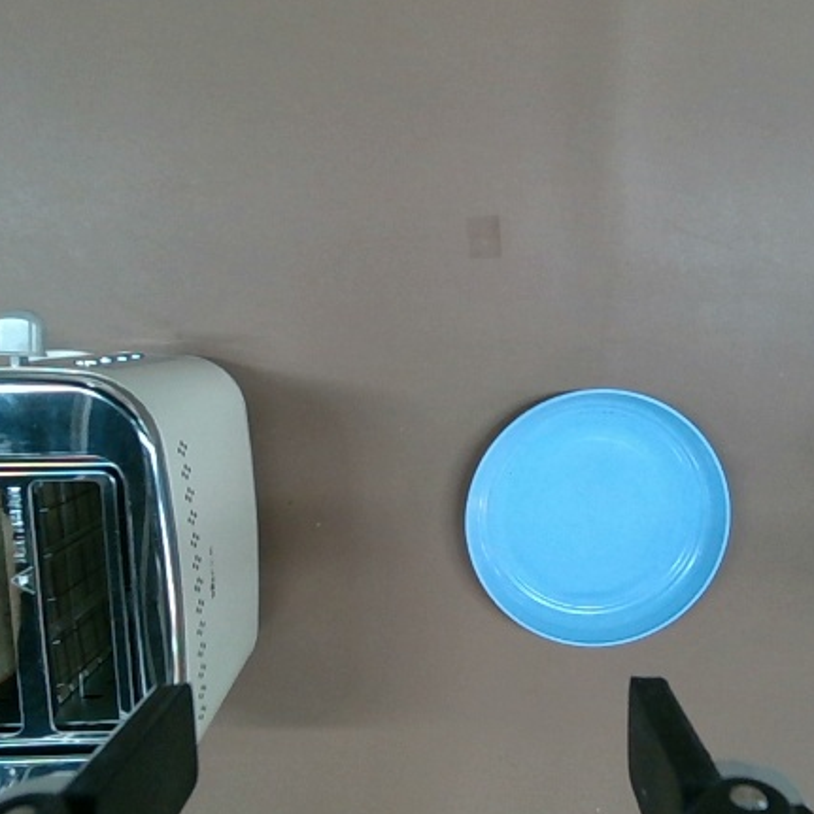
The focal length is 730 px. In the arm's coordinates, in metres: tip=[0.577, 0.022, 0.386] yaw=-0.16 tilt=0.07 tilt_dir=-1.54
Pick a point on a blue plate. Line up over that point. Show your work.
Blue plate: at (599, 516)
Where the gripper would land: (442, 417)
Offset right in the image: about 0.119 m
Offset up in the image: about -0.078 m
Image right, in the arm's axes = (cos(yaw), sin(yaw)) = (cos(-0.16), sin(-0.16)) = (0.987, -0.159)
Image up, in the arm's axes = (-sin(yaw), cos(yaw)) = (0.159, 0.987)
Move = offset right * image right + offset up * image up = 0.119 * (0.987, -0.159) + (-0.078) * (0.159, 0.987) = (0.105, -0.096) m
New position = tip + move = (0.577, 0.022) + (0.105, -0.096) = (0.682, -0.074) m
Length of the move = sqrt(0.105^2 + (-0.096)^2) = 0.142 m
Lined up already (within 0.02 m)? 0.142 >= 0.02, so no
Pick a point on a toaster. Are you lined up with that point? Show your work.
Toaster: at (204, 524)
Where the gripper would land: (442, 417)
Offset right in the image: about -0.138 m
Offset up in the image: about -0.041 m
Image right, in the arm's axes = (cos(yaw), sin(yaw)) = (cos(-0.16), sin(-0.16)) = (0.987, -0.159)
Image up, in the arm's axes = (-sin(yaw), cos(yaw)) = (0.159, 0.987)
Move = offset right * image right + offset up * image up = -0.138 * (0.987, -0.159) + (-0.041) * (0.159, 0.987) = (-0.143, -0.019) m
New position = tip + move = (0.577, 0.022) + (-0.143, -0.019) = (0.434, 0.003) m
Length of the move = sqrt((-0.143)^2 + (-0.019)^2) = 0.144 m
Lined up (within 0.02 m)? 0.144 >= 0.02, so no
